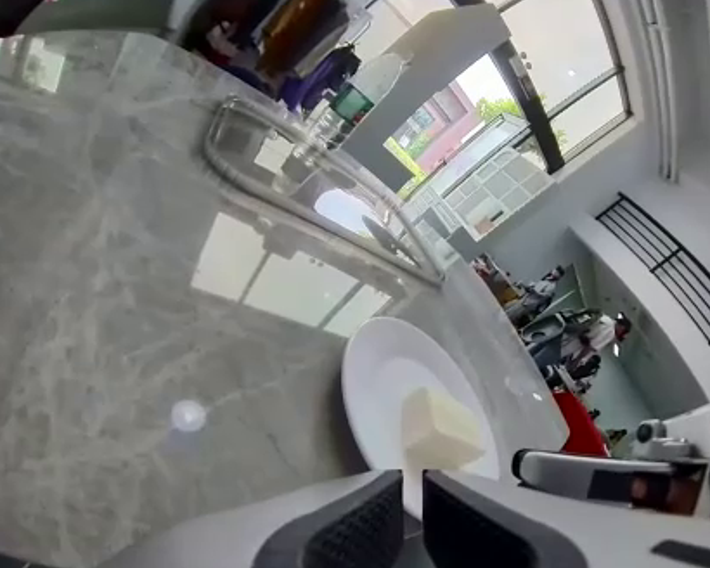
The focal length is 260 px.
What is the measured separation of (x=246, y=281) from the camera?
15.3cm

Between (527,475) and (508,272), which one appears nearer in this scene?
(527,475)

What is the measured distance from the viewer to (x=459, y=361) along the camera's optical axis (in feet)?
0.887

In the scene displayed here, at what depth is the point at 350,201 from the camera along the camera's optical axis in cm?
36.9

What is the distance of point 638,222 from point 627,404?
4.600m

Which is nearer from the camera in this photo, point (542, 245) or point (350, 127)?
point (350, 127)

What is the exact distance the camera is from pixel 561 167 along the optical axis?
3.487m

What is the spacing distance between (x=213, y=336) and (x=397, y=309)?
0.560ft

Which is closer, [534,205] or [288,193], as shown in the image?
[288,193]

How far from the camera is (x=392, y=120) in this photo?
1638 mm

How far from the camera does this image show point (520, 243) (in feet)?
13.690

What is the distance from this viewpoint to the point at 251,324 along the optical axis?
136 mm

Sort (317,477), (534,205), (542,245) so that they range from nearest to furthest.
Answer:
(317,477) → (534,205) → (542,245)

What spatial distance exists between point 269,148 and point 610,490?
1.468 feet

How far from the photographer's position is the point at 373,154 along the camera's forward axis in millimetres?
1782

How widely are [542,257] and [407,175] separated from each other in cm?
420.5

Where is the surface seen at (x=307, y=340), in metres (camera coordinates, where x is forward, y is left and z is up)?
(0.152, 0.029, -0.032)

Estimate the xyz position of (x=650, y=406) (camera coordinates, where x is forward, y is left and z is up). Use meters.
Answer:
(3.277, -7.017, -2.633)

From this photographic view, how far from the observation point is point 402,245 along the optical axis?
0.409 meters

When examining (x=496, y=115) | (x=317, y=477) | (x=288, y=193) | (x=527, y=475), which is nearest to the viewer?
(x=317, y=477)

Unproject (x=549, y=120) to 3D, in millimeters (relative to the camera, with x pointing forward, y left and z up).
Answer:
(3036, -2723, 2650)

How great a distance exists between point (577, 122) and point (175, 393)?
5408 mm

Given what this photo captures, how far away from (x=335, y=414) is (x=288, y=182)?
236 mm
